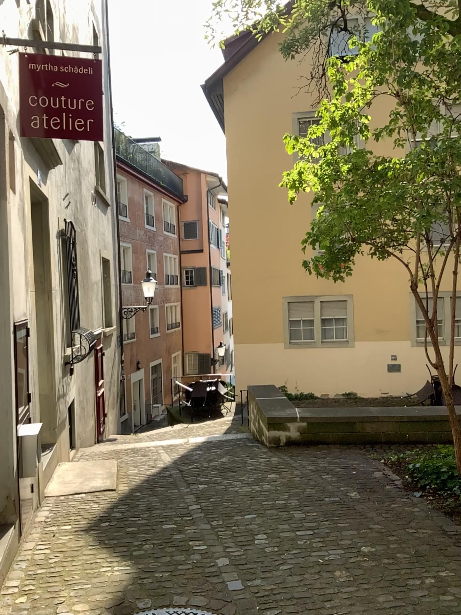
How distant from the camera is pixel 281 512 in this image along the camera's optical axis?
4082 mm

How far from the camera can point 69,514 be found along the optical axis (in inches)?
161

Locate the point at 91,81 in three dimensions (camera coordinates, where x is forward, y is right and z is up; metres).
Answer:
(2.93, -0.80, 1.28)

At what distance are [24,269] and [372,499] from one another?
3329mm

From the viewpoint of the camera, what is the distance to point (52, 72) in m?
2.89

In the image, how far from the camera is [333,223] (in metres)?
4.83

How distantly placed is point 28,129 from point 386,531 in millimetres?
3497

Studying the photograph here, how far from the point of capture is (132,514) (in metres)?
4.07

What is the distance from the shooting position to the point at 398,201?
390cm

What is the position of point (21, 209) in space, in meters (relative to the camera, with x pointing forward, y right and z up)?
(3.57, -1.46, 0.67)

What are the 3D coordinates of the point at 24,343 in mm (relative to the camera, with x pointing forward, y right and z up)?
(3600, -1451, -265)

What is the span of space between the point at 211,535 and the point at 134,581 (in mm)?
800

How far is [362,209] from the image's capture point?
14.3 ft

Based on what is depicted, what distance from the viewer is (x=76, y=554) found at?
3312 millimetres

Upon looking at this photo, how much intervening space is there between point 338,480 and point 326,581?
2.06m

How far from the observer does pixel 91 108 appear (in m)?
2.92

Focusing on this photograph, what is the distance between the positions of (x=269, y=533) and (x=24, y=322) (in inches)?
89.6
